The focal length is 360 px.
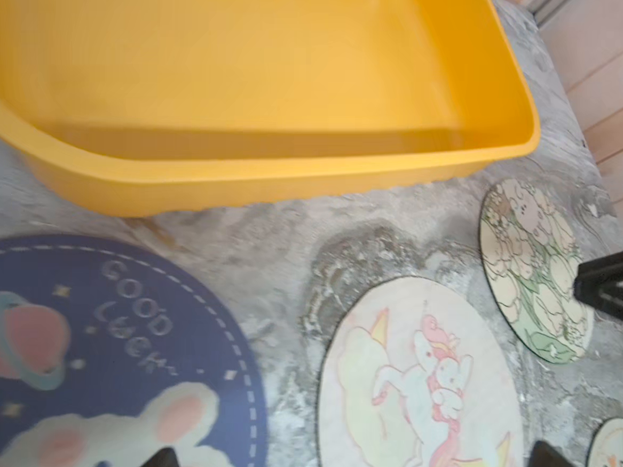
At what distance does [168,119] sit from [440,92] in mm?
243

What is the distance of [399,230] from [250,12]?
0.18 meters

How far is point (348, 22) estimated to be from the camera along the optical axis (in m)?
0.32

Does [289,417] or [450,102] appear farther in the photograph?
[450,102]

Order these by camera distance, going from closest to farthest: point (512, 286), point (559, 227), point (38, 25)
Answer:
1. point (38, 25)
2. point (512, 286)
3. point (559, 227)

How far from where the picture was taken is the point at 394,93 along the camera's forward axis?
0.31m

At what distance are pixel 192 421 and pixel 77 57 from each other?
0.18m

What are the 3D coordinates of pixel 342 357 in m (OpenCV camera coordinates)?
(0.020, 0.072, 0.215)

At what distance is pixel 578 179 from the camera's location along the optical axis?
43.2 centimetres

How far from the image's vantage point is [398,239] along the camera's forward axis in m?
0.27

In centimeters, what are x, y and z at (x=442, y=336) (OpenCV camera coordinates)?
(9.7, 7.2, 25.2)

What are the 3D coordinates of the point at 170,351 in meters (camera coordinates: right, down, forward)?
(-0.067, 0.054, 0.181)

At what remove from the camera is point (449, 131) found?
32.8cm

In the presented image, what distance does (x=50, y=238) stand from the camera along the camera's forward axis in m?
0.18

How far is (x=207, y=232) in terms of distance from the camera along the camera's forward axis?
8.22 inches

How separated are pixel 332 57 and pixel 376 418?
25.1 cm

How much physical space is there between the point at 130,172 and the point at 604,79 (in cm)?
69.1

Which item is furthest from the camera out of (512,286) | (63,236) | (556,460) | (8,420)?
(512,286)

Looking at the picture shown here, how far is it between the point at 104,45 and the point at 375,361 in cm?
23.1

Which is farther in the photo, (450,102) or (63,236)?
(450,102)

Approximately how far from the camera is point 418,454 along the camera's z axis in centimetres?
21.3

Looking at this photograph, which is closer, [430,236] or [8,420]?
[8,420]

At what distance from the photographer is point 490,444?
238mm
